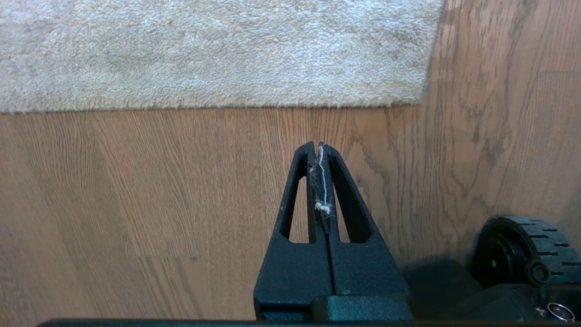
How far does the camera sit from pixel [390, 17]? Roughly is fine. Say it as you would aloud.
thirty-six centimetres
is pixel [105, 295] closer than 140 centimetres to the camera
yes
Distance from camera to pixel [92, 296]: does it exceed 50 centimetres?
yes
